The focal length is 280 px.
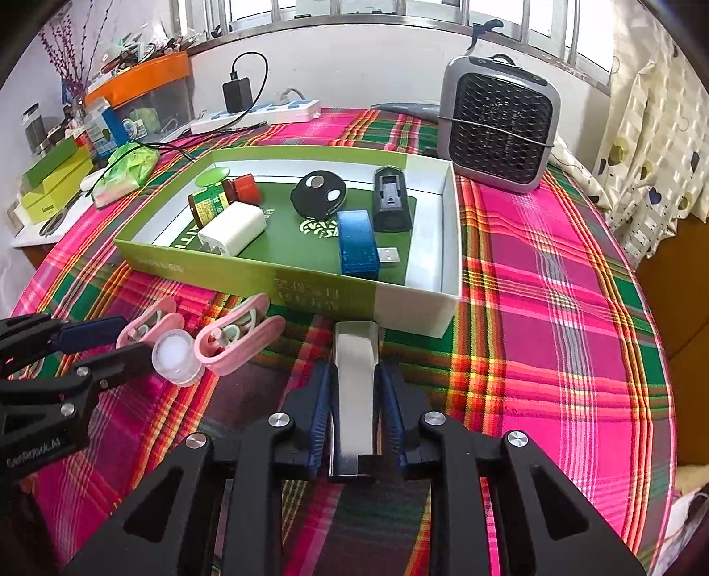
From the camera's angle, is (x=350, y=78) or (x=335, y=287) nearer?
(x=335, y=287)

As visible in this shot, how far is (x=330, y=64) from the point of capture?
46.0 centimetres

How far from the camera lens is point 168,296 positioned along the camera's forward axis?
14.4 centimetres

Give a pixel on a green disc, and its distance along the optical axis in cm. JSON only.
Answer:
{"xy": [213, 176], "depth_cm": 19.8}

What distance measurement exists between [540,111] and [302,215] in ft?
0.759

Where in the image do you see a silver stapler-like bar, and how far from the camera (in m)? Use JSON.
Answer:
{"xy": [355, 382], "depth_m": 0.113}

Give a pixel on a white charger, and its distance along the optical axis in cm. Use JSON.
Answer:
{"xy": [232, 228], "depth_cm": 16.6}

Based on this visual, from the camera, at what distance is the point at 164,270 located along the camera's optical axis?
157mm

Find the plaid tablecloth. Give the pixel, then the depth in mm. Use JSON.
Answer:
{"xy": [556, 311], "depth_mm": 147}

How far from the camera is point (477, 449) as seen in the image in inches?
2.56

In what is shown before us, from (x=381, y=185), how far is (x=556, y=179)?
297mm

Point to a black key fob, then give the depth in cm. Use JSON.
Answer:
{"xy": [319, 193], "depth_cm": 19.5}

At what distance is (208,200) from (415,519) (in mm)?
233

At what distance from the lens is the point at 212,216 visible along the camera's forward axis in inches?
7.31

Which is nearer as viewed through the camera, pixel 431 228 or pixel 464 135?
pixel 431 228

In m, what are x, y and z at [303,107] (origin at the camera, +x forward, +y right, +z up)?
(0.369, -0.081, 0.291)

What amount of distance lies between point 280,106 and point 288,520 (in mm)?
521

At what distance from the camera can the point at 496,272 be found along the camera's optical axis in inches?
6.62

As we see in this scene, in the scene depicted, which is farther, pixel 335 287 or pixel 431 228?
pixel 431 228

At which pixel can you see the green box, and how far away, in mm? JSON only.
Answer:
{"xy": [283, 284], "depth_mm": 133}

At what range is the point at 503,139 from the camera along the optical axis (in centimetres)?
19.9

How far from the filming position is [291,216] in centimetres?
20.4

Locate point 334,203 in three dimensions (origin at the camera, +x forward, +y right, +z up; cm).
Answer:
(19.0, -1.4, 6.0)
